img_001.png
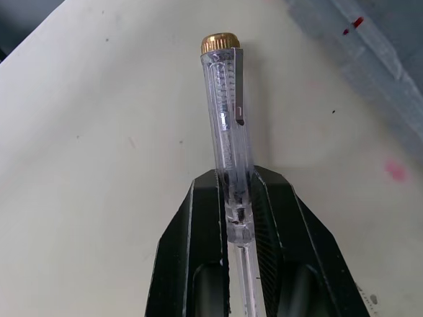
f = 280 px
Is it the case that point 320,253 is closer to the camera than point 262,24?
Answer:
Yes.
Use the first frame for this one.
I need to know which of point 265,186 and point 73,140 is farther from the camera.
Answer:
point 73,140
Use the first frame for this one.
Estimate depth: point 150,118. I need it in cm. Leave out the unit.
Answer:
10.3
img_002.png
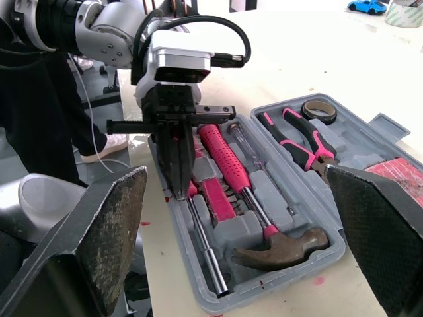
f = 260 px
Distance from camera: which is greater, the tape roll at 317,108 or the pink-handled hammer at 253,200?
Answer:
tape roll
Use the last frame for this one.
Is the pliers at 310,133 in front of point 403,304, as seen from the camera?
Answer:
No.
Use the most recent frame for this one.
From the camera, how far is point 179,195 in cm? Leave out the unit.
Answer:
22.2
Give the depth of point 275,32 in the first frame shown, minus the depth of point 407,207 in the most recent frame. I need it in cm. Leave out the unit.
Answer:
2.9
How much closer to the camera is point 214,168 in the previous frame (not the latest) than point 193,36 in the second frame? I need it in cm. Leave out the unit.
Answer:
9.3
